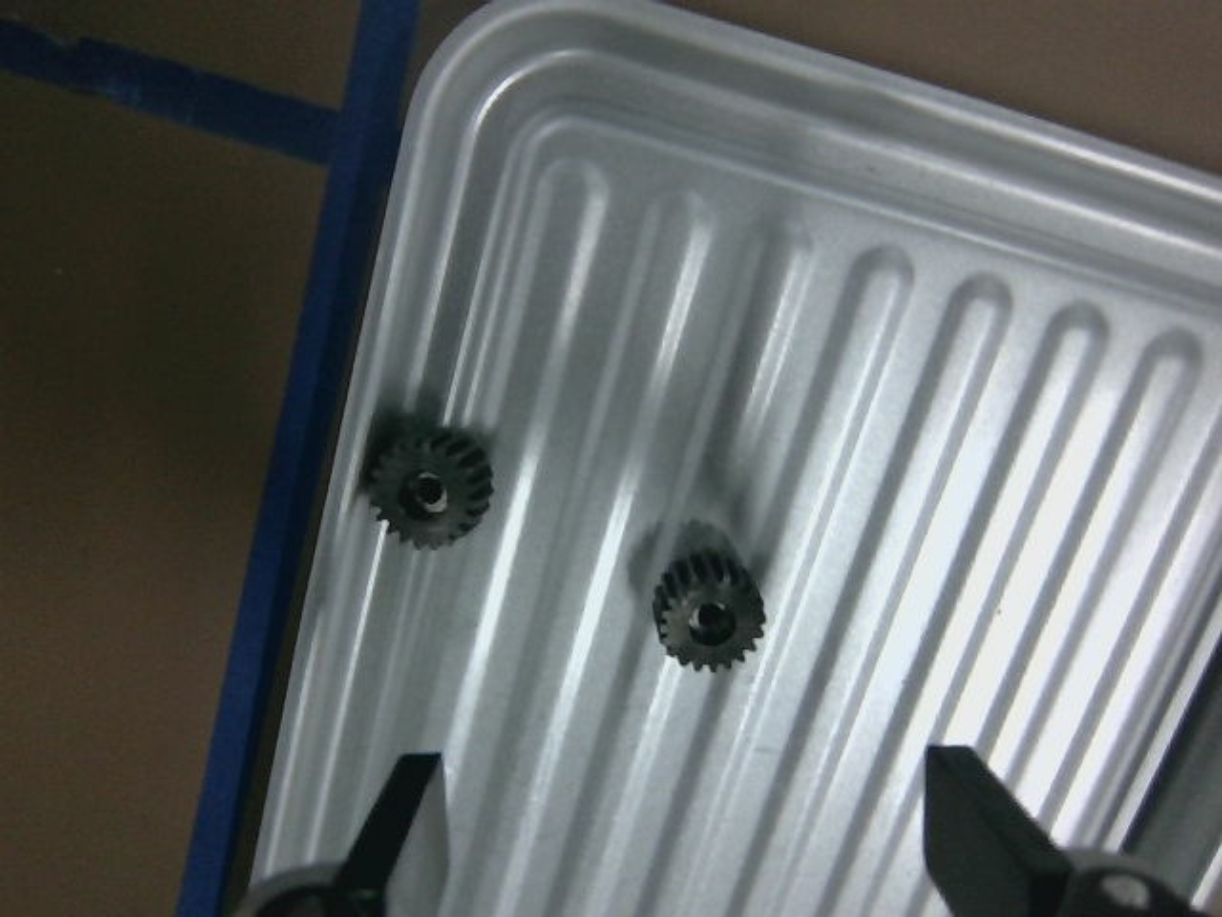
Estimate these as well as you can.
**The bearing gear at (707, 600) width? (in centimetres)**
Around 2.1 centimetres, I'd say.

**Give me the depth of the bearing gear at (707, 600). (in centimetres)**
Approximately 17.1 centimetres.

